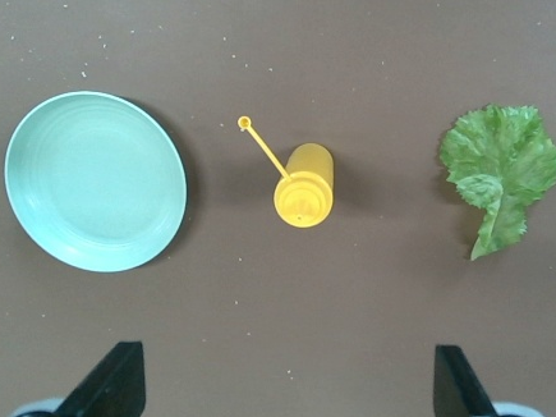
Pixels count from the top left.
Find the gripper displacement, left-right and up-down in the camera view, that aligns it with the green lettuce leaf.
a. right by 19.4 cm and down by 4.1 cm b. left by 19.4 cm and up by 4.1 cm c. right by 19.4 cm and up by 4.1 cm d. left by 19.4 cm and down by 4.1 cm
c.
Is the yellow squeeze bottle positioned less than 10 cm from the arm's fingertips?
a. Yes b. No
b.
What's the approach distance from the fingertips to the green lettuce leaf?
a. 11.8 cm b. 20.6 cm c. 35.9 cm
c.
